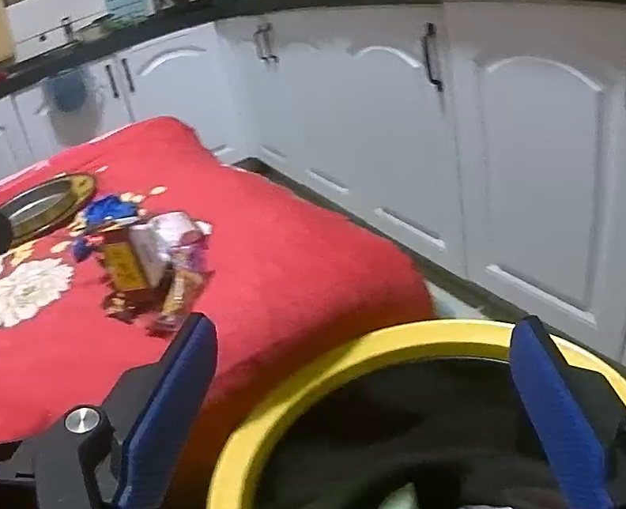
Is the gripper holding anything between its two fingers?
No, nothing is gripped.

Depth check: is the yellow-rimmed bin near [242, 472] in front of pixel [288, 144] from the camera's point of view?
Yes.

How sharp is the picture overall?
Somewhat soft and blurry.

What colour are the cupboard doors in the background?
The cupboard doors are white.

